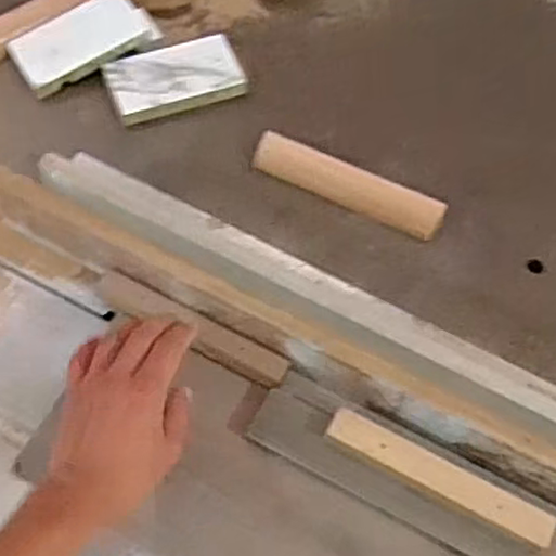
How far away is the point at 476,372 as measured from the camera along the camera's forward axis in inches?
20.99

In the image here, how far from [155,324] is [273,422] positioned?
0.129 m

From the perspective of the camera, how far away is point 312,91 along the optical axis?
2.534ft

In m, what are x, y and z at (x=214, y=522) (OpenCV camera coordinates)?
(-0.048, 0.186, 0.534)

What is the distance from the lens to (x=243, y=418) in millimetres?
569

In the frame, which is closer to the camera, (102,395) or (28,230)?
(102,395)

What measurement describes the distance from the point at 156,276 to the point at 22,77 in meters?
0.285

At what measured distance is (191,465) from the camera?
1.796 ft

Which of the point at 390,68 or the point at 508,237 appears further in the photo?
the point at 390,68

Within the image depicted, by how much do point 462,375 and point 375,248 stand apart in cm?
19.5

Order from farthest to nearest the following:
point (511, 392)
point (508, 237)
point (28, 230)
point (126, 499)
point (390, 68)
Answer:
point (390, 68) → point (508, 237) → point (28, 230) → point (511, 392) → point (126, 499)

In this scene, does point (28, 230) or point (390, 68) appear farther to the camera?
point (390, 68)

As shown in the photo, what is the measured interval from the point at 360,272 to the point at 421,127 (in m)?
0.186

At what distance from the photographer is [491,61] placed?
831 mm

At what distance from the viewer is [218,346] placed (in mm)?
594

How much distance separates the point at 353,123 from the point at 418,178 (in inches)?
3.42

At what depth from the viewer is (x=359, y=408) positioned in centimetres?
59.8

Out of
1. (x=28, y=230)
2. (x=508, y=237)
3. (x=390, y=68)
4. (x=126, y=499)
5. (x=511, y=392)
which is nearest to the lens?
(x=126, y=499)

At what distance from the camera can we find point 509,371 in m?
0.577

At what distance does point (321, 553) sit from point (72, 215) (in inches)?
13.31

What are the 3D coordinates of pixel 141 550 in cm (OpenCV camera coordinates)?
(-10.3, 20.5, 52.2)

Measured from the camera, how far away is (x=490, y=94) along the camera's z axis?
2.655 ft

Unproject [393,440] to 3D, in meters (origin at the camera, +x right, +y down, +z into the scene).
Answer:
(0.087, 0.123, 0.550)
